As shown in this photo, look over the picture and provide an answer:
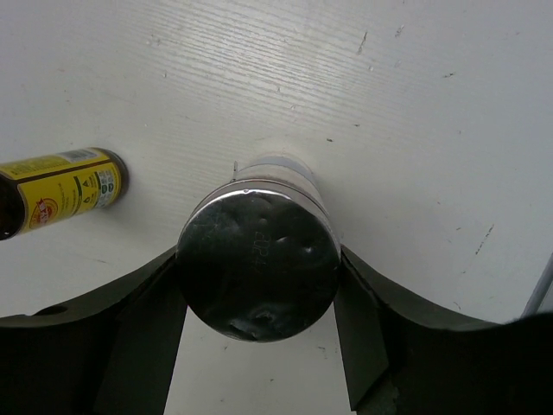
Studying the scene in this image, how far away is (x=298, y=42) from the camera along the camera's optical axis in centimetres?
23.4

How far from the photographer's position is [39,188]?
0.575 ft

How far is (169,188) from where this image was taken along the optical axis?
265 mm

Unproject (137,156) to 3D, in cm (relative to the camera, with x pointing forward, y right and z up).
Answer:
(26.0, -10.7, 4.4)

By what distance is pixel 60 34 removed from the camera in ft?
0.79

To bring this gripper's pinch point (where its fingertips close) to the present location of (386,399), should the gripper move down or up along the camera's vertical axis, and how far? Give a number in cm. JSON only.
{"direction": "down", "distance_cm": 2.7}

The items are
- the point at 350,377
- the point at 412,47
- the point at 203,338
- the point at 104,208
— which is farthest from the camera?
the point at 203,338

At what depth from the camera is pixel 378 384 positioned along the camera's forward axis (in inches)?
3.23

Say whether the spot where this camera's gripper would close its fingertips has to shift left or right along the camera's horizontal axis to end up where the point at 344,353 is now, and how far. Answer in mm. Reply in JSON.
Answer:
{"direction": "right", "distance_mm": 31}

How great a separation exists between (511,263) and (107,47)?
1.142 ft

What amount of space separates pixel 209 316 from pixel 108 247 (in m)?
0.20

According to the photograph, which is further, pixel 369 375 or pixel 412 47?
pixel 412 47

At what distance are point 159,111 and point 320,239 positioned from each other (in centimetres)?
18.9

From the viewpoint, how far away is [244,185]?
0.12 metres

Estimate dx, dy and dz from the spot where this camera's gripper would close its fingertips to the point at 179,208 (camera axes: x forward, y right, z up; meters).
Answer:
(0.120, -0.071, 0.020)

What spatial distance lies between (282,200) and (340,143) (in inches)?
6.01

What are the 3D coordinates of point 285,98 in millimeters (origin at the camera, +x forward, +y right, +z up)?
(244, 6, 82)

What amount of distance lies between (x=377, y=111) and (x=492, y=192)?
0.11 meters

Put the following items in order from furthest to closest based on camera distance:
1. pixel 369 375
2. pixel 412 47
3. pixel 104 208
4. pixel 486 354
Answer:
pixel 104 208, pixel 412 47, pixel 369 375, pixel 486 354

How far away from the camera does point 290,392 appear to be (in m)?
0.31

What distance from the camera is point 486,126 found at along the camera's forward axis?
0.794 feet

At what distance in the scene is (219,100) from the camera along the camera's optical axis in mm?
246

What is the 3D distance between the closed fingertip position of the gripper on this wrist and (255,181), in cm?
3.9

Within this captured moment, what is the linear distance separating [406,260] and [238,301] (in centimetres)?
19.1

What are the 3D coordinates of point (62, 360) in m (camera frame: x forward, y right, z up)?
(0.058, -0.037, -0.026)

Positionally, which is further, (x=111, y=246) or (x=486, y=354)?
(x=111, y=246)

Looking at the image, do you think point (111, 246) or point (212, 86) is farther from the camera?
point (111, 246)
